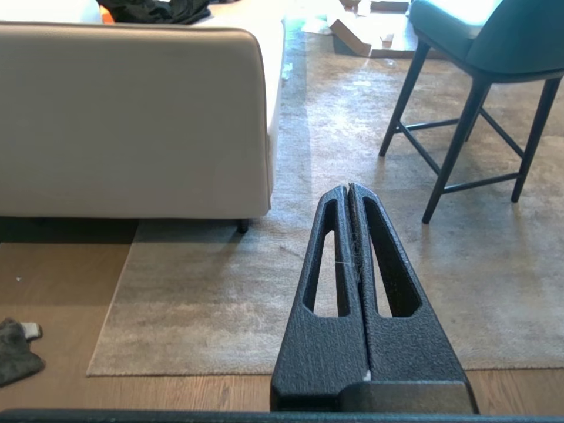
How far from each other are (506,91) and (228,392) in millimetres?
1855

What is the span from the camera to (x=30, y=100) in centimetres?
83.7

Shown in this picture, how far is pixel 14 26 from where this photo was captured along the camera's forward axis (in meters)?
0.739

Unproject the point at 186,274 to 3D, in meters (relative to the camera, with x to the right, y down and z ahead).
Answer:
(-0.278, 0.187, 1.148)

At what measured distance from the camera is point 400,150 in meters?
1.504

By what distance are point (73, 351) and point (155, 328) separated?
8.01 inches

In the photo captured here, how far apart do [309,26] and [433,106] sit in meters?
0.974

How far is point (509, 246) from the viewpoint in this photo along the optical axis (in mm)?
1183

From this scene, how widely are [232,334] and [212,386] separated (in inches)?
5.29

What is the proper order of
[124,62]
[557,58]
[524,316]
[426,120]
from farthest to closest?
[426,120], [524,316], [557,58], [124,62]

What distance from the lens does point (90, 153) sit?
3.080 feet

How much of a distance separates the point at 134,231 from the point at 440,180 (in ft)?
3.255

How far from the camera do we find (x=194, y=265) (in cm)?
116.6

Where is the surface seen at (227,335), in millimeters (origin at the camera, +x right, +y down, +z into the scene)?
(-142, 329, 1022)

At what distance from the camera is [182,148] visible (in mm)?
918

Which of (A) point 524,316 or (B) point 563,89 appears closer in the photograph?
(A) point 524,316

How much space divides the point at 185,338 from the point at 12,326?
0.427 m

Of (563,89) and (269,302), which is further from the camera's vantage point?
(563,89)

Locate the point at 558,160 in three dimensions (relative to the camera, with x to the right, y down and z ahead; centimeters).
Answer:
(114.4, -21.1, 146.3)

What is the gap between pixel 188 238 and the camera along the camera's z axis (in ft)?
4.048

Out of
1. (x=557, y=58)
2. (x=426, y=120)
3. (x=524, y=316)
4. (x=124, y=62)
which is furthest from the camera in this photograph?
(x=426, y=120)

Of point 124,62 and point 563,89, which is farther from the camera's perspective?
point 563,89

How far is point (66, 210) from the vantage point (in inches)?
43.20
